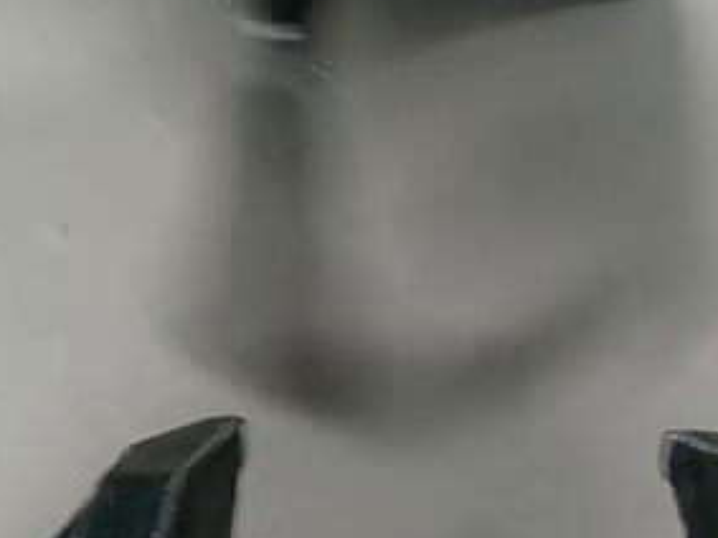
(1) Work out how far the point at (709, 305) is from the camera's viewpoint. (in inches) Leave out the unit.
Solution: 6.4
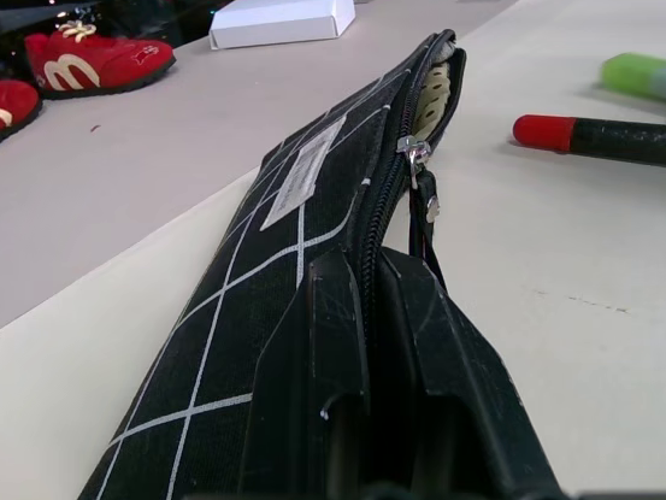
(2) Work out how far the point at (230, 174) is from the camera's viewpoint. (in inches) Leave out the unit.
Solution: 12.0
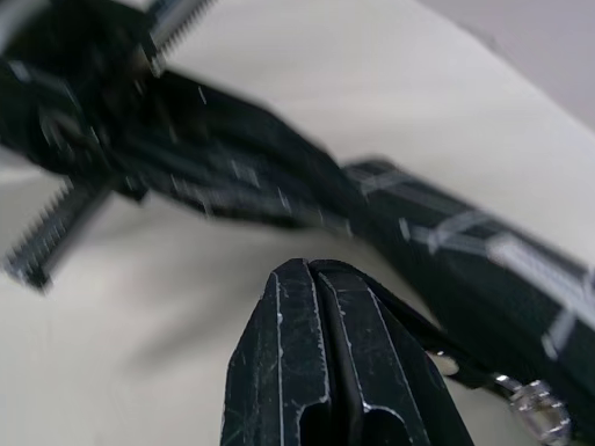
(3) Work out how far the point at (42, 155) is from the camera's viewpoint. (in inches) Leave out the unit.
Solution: 5.4
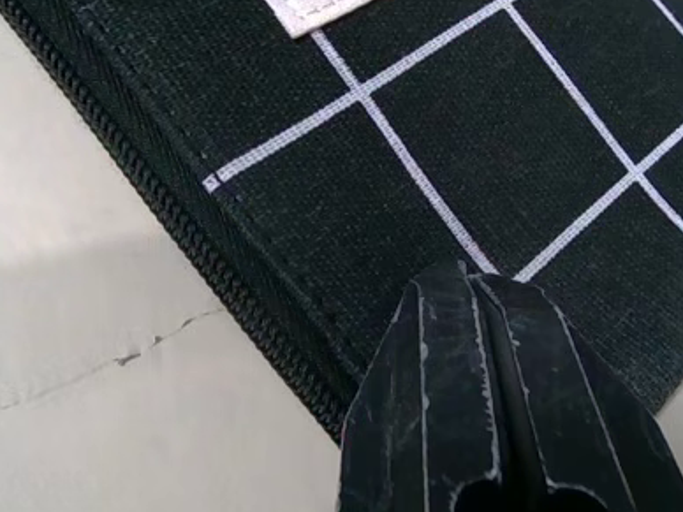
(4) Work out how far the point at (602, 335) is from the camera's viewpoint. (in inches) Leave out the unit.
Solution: 4.3
